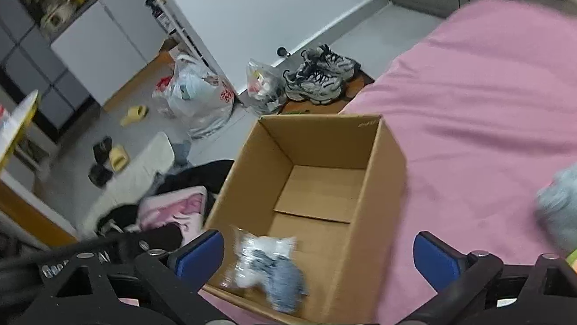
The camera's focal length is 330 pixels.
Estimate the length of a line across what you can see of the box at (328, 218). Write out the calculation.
Real size ≈ 17.9 cm
Edge pixels: (221, 191), (393, 235)
Apparent size = √((393 - 221)² + (235 - 191)²) = 178 px
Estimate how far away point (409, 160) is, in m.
0.379
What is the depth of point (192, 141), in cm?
139.6
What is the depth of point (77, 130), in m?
2.218
